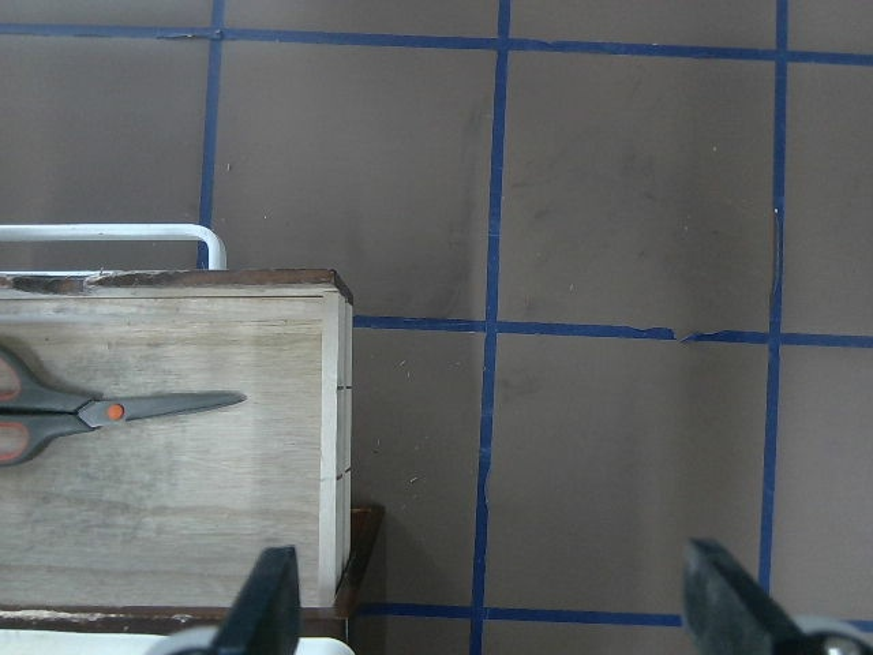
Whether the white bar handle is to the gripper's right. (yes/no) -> no
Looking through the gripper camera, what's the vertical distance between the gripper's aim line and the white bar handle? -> 0.094 m up
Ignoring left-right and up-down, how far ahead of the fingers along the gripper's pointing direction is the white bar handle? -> 0.245 m
